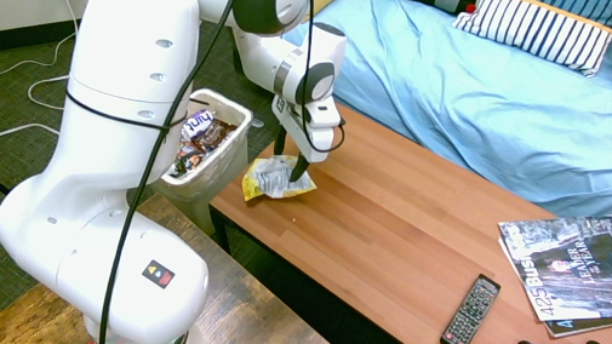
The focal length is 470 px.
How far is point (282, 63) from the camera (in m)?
0.825
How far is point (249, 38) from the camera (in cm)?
79.0
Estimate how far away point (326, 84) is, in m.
0.855
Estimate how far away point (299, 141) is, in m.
0.977
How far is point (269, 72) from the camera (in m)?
0.836
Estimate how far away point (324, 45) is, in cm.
85.2
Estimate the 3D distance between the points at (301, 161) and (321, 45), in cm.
26.4
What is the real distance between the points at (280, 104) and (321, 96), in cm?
20.1
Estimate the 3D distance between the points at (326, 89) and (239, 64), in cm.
16.6
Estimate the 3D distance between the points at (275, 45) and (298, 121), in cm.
20.1
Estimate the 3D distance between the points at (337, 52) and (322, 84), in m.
0.079
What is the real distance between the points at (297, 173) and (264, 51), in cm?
30.5
